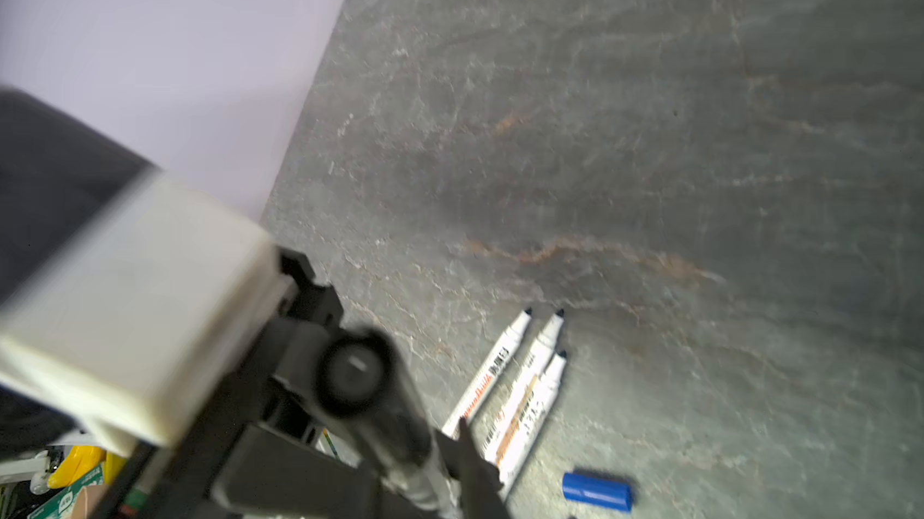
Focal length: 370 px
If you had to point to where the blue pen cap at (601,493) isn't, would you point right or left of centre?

left

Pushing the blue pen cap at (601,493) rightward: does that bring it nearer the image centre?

no

